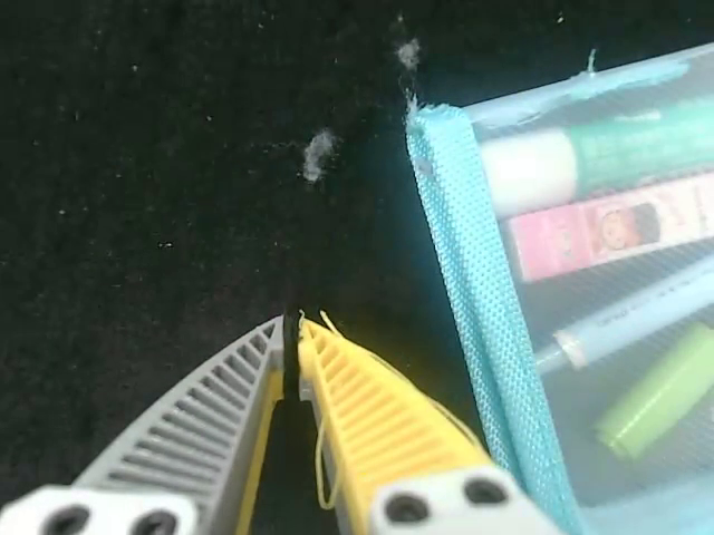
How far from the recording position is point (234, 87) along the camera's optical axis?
149 millimetres

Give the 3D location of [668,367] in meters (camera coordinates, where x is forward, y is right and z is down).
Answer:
(0.149, 0.095, 0.031)

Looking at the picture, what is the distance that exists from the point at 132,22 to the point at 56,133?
0.128ft

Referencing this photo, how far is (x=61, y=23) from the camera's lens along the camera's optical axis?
14.8cm

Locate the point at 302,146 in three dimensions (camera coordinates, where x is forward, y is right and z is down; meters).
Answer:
(0.149, -0.012, -0.033)

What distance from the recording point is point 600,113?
5.95 inches

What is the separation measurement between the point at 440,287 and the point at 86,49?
4.88 inches

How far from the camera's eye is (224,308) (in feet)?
0.474

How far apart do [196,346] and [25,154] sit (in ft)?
0.241

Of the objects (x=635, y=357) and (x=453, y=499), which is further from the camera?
(x=635, y=357)

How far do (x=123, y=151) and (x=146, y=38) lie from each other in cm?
3.4

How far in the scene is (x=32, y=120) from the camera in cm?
14.6

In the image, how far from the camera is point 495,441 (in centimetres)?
13.9

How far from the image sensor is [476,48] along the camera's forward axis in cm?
15.3

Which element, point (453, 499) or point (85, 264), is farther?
point (85, 264)

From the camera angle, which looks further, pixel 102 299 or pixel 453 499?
pixel 102 299

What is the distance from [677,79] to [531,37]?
4.6 centimetres

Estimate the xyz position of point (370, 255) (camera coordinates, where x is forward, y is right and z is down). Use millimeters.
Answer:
(148, 8, -1)

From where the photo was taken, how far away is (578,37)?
155 mm

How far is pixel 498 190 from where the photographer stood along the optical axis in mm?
147

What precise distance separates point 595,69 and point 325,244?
98mm
